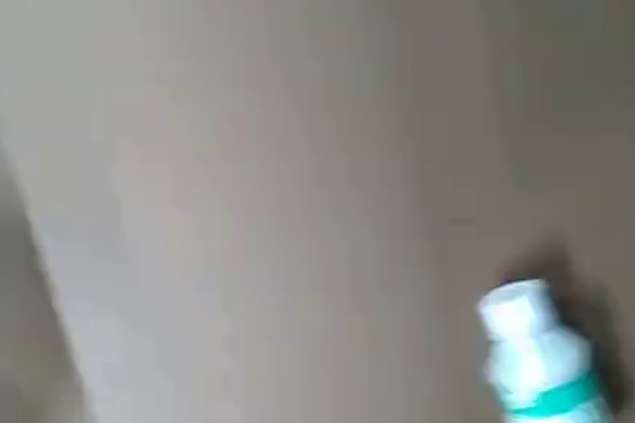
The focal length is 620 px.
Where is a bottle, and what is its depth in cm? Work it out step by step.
Position in the image: (542, 375)
Opposite edges: (501, 398), (592, 368)
Apparent span = √((592 − 501)² + (398 − 368)²) = 96 px
Actual span ≈ 4.6 cm
Depth = focal length × actual span / apparent span = 620 × 4.6 / 96 = 29.7 cm
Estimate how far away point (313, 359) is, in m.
0.35
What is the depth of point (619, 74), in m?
0.30
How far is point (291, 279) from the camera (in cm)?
34.2
